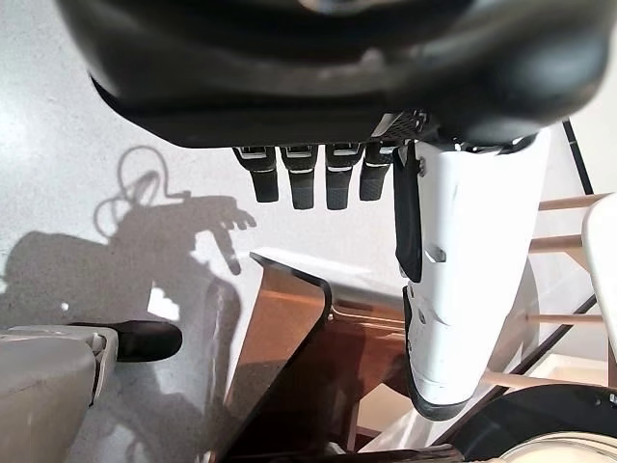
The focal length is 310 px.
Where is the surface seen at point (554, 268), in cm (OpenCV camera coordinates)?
(88.6, 15.6, 114.6)

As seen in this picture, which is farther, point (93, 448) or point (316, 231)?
point (316, 231)

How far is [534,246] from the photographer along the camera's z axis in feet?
2.038

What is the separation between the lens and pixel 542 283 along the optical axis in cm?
109.3

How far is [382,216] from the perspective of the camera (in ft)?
2.727

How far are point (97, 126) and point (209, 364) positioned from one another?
0.469 metres

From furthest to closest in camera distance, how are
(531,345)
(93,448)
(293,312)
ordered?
(531,345) > (293,312) > (93,448)

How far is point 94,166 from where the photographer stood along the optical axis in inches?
20.99

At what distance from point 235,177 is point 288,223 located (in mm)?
151

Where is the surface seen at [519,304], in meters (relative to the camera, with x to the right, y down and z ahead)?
(0.668, 0.256, 1.018)

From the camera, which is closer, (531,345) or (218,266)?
(218,266)

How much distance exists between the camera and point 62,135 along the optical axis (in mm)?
517

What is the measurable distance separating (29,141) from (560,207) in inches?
47.10

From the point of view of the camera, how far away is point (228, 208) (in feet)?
2.073

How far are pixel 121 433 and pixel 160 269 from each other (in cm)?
26.0

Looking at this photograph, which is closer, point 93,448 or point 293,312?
point 93,448

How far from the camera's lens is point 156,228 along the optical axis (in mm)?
562

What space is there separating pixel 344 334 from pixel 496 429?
0.357 m

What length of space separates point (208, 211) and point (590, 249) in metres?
0.693

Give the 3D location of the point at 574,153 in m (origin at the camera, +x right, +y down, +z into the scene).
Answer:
(1.186, -0.336, 1.416)

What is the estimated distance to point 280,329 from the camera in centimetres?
64.2

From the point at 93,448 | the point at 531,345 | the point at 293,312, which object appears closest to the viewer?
the point at 93,448

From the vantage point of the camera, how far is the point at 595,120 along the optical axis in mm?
1329
